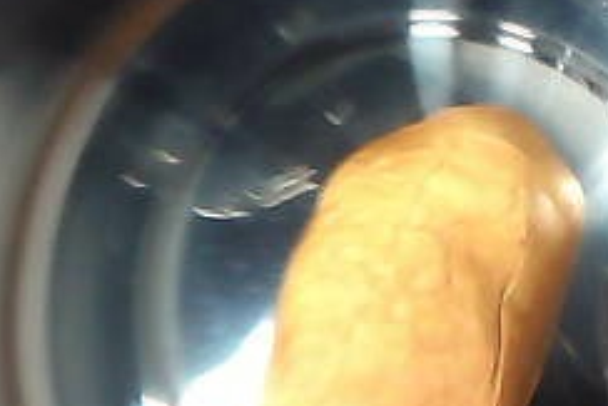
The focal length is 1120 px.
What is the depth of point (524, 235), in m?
0.20
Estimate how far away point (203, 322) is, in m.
0.27
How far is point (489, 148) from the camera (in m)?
0.21
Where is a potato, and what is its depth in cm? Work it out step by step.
Pixel: (427, 275)
Opposite edges: (279, 294), (542, 364)
Apparent span = sqrt((542 - 279)^2 + (364 - 294)^2) = 272 px
Physical span: about 4.9 cm
Distance from the camera = focal length * physical span / apparent span = 1120 * 4.9 / 272 = 20.2 cm
